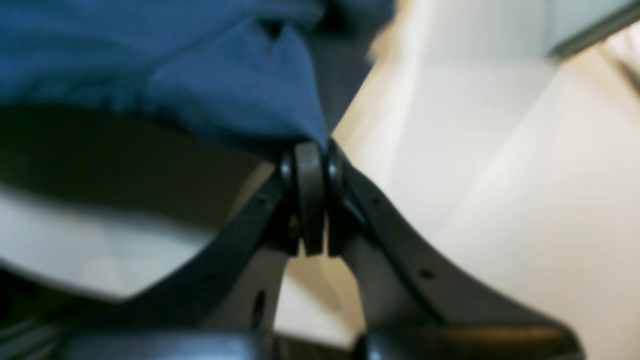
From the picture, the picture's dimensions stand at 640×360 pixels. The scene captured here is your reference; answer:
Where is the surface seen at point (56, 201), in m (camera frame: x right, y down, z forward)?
(-0.179, 0.014, 0.183)

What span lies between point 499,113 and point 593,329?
0.247 metres

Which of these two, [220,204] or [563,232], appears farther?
[563,232]

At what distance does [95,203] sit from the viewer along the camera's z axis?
0.186m

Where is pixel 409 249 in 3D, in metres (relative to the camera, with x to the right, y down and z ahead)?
(0.021, 0.016, 0.065)

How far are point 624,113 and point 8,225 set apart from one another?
645mm

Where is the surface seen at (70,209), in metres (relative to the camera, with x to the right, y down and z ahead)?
(-0.171, 0.020, 0.185)

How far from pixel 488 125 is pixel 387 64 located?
0.423 feet

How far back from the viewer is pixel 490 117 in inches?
11.69

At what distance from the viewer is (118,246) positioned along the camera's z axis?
0.619 ft

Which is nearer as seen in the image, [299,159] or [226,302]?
[226,302]

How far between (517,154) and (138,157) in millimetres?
357

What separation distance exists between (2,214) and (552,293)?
1.522 ft

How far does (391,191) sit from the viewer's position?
0.823ft

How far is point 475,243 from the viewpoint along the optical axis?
10.34 inches

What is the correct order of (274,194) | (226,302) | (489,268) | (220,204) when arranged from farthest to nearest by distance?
(489,268) → (220,204) → (274,194) → (226,302)

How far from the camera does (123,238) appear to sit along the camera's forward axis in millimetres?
190

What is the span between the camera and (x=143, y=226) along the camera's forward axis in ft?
0.626

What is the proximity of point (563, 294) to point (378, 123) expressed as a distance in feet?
0.854

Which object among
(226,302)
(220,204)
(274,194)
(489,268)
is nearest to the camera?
(226,302)

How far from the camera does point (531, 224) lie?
28.4 centimetres

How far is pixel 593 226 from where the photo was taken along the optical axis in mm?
307

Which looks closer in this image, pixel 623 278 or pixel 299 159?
pixel 299 159
